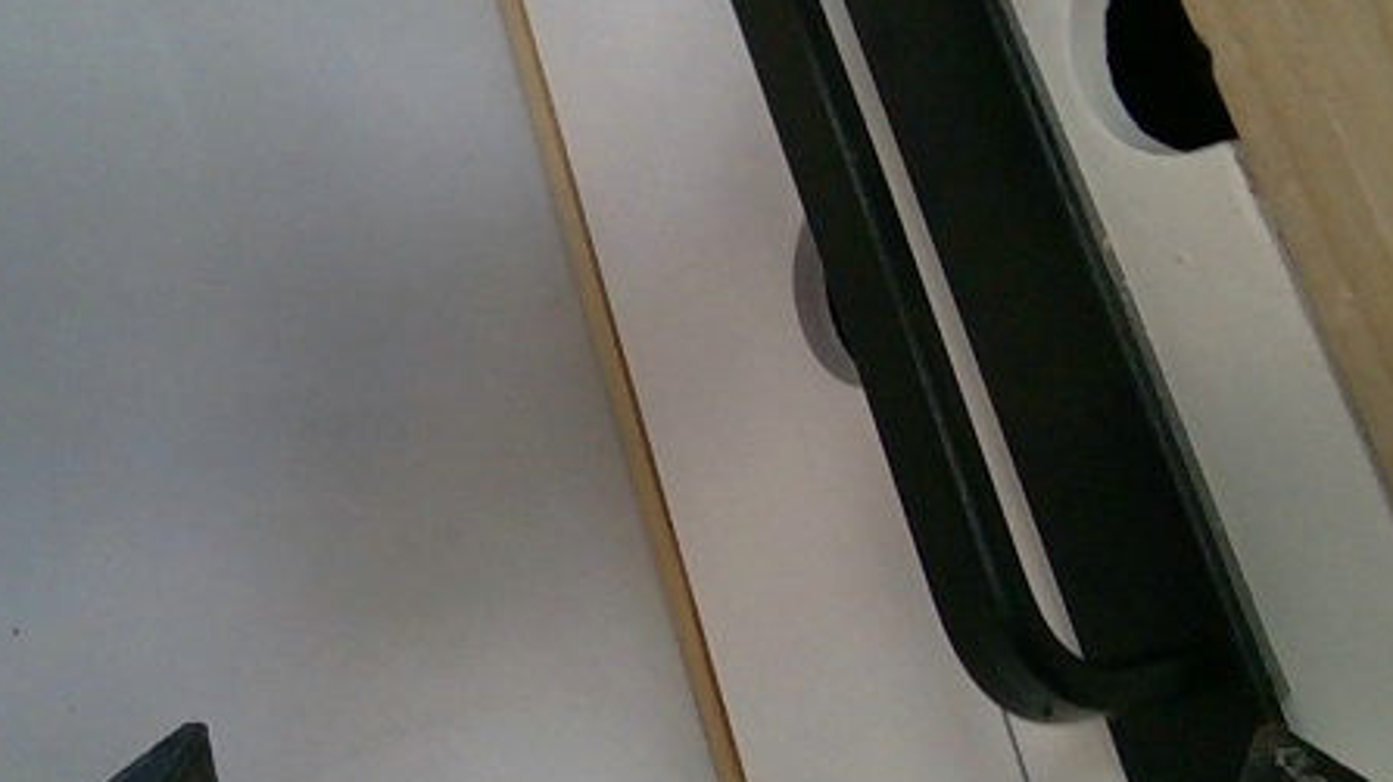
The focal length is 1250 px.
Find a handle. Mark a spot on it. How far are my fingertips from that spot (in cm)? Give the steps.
Where the fingertips would meet: pixel (703, 761), depth ≈ 10.0 cm
Handle: pixel (1170, 662), depth ≈ 16.7 cm
Ahead = object depth − fingertip depth = 16.7 − 10.0 = 6.7 cm
Right of the fingertips ≈ 6.8 cm
Down from the fingertips ≈ 0.2 cm
Distance = √(ahead² + right² + down²) = √(6.7² + 6.8² + 0.2²) = 9.5 cm
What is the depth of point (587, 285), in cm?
35.0
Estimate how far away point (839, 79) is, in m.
0.185
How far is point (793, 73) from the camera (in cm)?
18.7
